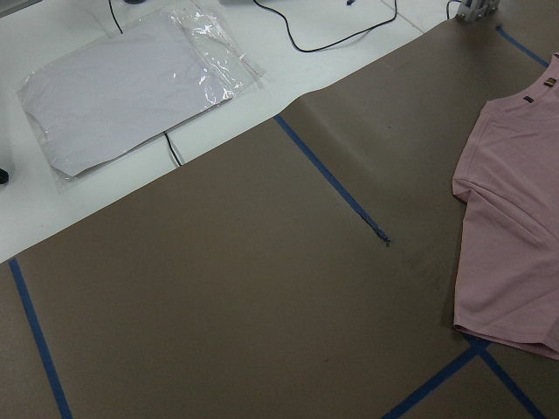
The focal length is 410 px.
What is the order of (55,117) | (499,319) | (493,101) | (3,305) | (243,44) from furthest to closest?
(243,44) → (55,117) → (493,101) → (3,305) → (499,319)

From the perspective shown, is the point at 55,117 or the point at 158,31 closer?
the point at 55,117

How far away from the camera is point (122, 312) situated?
1.561ft

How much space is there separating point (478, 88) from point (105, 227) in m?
0.57

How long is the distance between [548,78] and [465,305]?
39.9 centimetres

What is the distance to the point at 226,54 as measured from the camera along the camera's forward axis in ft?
2.69

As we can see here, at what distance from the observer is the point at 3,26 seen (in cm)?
89.9

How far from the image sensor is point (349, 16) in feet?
2.83

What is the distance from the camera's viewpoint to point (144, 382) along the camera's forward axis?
43.8 centimetres

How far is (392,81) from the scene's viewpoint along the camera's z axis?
625 mm

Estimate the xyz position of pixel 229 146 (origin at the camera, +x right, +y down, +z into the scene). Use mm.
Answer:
(-73, -94, 582)

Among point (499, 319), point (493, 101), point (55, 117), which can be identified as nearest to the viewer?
point (499, 319)

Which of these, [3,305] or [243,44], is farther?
[243,44]

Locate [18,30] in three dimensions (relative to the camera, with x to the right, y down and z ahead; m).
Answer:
(-0.576, -0.400, 0.890)

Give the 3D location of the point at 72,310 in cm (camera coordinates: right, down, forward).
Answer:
(-24.5, 11.7, 48.0)

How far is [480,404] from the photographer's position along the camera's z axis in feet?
1.35

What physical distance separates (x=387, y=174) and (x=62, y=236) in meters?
0.43

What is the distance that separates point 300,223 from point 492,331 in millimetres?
247

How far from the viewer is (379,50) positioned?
0.81 m

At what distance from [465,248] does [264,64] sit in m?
0.53

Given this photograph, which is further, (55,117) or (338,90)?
(55,117)

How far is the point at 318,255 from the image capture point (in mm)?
496

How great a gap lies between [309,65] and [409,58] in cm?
21.6
